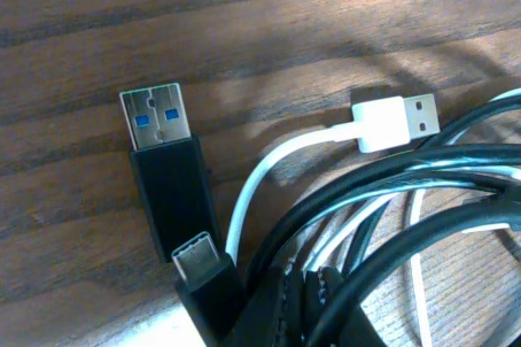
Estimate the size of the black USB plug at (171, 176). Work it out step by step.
Physical size ~ 3.4 cm
Opposite edges: (148, 89), (188, 239)
Size in the image = sqrt((188 - 148)**2 + (239 - 89)**2) = 155 px
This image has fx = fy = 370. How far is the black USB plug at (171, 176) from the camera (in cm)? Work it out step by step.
Distance from the camera = focal length * physical size / size in the image = 370 * 3.4 / 155 = 8.1 cm
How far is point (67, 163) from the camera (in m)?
0.08
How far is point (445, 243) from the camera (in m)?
0.13
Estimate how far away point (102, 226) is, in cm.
8.4
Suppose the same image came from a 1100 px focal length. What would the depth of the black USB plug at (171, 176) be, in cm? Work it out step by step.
Distance from the camera = focal length * physical size / size in the image = 1100 * 3.4 / 155 = 24.1 cm
